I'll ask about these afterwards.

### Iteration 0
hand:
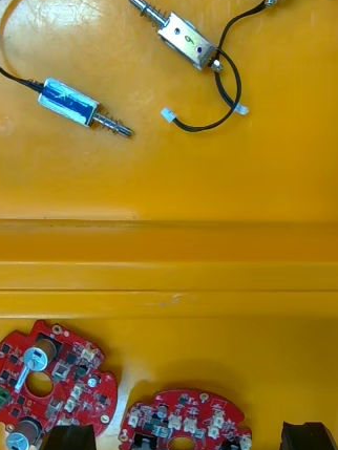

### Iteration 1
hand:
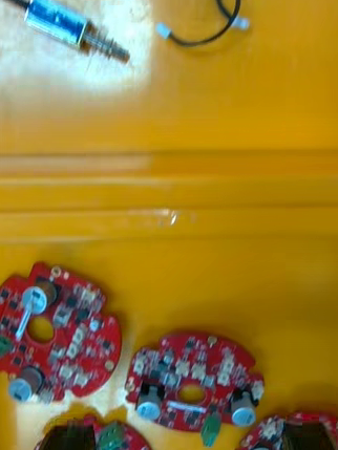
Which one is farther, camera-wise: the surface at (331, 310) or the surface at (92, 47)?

The surface at (331, 310).

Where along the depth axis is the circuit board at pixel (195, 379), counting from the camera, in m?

0.274 m.

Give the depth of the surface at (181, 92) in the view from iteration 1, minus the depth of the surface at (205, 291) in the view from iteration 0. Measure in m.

0.036 m.

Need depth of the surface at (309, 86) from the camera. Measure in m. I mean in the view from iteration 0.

0.241 m.

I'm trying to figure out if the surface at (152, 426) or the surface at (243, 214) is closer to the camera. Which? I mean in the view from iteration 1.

The surface at (243, 214).

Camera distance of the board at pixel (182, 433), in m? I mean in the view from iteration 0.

0.286 m.

